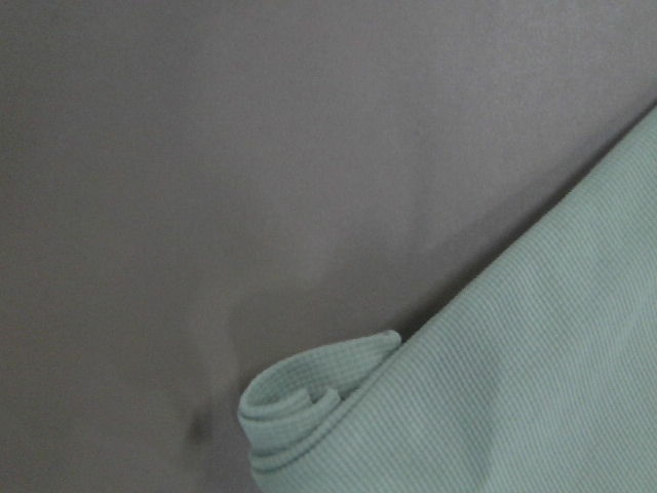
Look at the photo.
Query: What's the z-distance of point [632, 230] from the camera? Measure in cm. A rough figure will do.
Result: 18 cm.
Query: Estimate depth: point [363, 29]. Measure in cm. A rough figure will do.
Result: 17 cm.
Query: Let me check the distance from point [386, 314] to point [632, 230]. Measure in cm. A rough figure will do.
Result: 10 cm.
